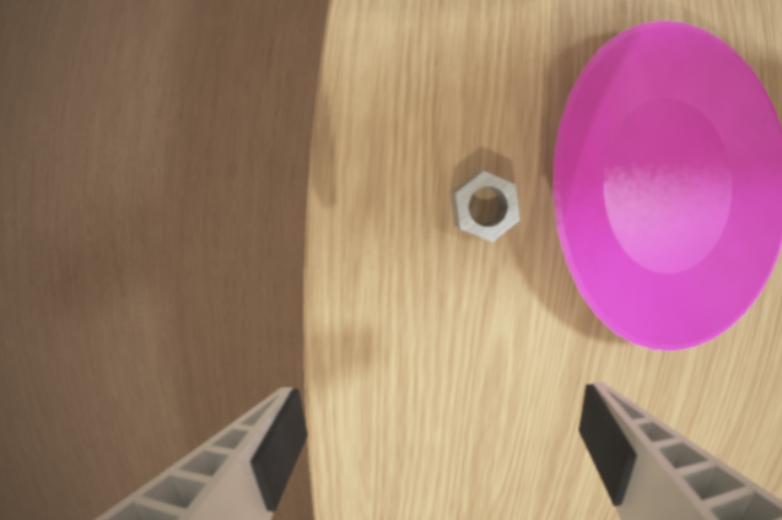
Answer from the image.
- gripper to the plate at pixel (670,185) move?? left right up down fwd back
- Right: 0.119 meters, then up: 0.057 meters, then forward: 0.101 meters
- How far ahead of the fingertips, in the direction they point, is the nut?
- 0.081 meters
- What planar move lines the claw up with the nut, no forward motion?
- Right: 0.027 meters, then up: 0.045 meters
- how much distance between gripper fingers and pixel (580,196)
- 0.113 meters
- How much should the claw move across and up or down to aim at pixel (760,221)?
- Right: 0.188 meters, then up: 0.041 meters
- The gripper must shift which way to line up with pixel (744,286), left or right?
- Right
